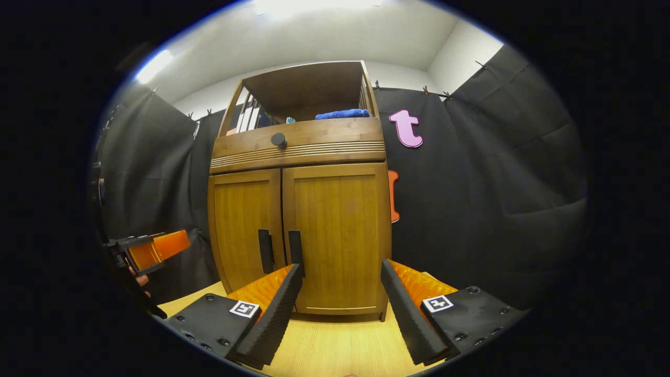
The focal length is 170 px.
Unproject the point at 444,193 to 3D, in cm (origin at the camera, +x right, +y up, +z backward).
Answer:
(69.2, -1.1, -91.3)

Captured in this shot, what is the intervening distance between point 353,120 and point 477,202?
0.972 meters

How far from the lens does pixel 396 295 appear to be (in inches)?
3.56

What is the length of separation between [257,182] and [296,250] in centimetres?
25.4

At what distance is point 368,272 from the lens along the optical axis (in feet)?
1.409

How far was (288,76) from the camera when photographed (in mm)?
646

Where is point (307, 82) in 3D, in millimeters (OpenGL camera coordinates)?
(-152, 665, -708)

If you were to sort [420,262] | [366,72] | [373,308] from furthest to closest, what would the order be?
[420,262] > [366,72] > [373,308]

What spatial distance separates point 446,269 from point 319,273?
960 mm

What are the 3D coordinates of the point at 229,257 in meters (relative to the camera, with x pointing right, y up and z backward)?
(-0.363, -0.252, -0.447)

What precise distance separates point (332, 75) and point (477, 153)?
1034 mm

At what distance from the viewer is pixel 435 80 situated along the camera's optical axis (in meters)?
1.126

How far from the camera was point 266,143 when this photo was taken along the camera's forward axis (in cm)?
48.9

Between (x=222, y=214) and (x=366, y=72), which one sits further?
(x=366, y=72)

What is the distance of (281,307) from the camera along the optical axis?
81 millimetres

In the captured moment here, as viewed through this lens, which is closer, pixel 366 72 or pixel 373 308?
pixel 373 308

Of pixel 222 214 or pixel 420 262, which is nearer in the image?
pixel 222 214

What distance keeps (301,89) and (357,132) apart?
0.586 metres

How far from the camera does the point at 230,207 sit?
466mm

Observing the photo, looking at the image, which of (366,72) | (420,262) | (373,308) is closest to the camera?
(373,308)

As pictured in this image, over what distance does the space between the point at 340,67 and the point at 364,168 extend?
631 mm

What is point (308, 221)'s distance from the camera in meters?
0.456

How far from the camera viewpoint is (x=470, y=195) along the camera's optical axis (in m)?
0.857
